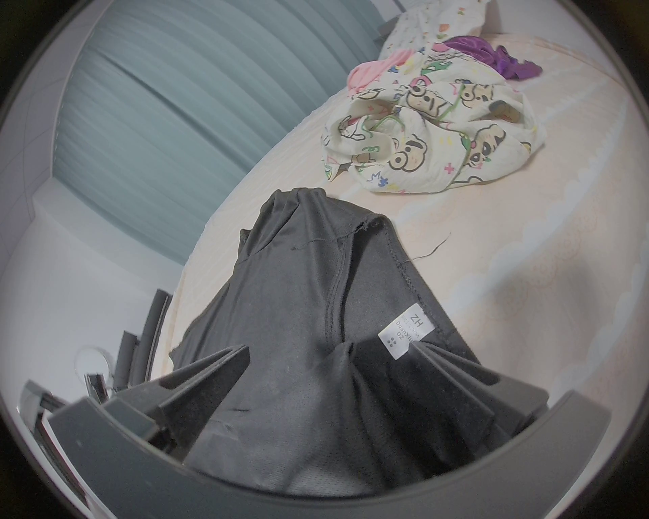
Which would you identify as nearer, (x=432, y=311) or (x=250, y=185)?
(x=432, y=311)

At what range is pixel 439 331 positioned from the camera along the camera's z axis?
0.082m

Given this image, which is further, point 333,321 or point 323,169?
point 323,169

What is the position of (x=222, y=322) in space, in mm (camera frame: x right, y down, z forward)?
(-159, 97, 242)

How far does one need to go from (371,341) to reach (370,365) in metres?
0.015

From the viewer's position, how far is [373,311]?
0.114m

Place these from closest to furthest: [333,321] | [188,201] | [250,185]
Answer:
[333,321] < [250,185] < [188,201]

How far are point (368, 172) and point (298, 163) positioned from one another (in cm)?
26.3

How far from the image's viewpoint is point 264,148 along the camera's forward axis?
1.225m

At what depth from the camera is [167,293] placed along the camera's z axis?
1738mm

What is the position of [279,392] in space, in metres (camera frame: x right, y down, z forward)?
(-0.037, 0.111, 0.122)

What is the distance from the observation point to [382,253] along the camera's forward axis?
0.127 meters

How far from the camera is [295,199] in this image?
229 mm

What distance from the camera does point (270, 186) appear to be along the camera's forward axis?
17.30 inches

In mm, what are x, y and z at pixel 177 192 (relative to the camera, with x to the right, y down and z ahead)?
(-1453, -671, 1341)

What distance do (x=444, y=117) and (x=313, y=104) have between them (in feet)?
4.526

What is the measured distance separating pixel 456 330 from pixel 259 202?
1.554 feet

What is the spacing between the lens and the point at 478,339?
0.068m

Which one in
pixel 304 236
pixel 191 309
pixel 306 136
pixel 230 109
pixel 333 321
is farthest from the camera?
pixel 230 109

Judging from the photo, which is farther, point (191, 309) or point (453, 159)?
point (191, 309)

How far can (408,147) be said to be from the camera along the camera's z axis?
11.5 centimetres

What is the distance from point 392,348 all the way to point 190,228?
2.280 metres

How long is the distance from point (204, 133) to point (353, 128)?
5.171 feet
